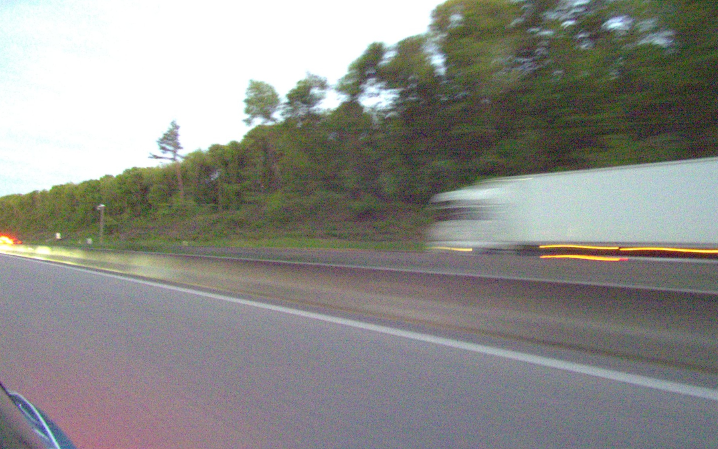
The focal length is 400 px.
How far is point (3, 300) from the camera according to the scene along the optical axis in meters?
9.34

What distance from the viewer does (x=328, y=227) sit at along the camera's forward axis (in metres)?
43.8

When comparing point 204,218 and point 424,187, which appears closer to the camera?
point 424,187

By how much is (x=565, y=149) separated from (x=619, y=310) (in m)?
36.9

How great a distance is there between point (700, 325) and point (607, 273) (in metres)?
2.47

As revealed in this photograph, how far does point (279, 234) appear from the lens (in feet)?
161

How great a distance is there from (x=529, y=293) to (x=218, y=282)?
7987mm

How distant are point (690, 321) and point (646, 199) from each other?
11.7 m

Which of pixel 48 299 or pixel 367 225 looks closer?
pixel 48 299

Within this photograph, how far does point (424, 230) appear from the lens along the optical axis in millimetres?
35143

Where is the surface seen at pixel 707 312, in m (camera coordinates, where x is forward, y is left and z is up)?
(4.20, -3.69, -0.91)

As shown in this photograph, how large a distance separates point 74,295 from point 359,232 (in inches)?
1238

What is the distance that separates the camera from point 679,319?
435 cm

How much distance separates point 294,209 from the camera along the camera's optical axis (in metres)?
50.7

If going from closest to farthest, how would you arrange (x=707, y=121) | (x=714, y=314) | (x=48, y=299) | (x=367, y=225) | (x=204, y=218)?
(x=714, y=314) → (x=48, y=299) → (x=707, y=121) → (x=367, y=225) → (x=204, y=218)

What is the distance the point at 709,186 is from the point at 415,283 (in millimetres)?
12280

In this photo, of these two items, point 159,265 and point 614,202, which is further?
point 614,202

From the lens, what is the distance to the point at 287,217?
170ft

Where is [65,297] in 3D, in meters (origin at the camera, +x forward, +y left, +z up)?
(9.48, 6.98, -1.69)

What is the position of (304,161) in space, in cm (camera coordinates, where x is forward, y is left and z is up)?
(5303, 725, 807)

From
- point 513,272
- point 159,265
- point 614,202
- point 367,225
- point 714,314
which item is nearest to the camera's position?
point 714,314

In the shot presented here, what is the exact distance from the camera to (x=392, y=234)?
37.6 meters

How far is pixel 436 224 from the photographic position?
1436 inches
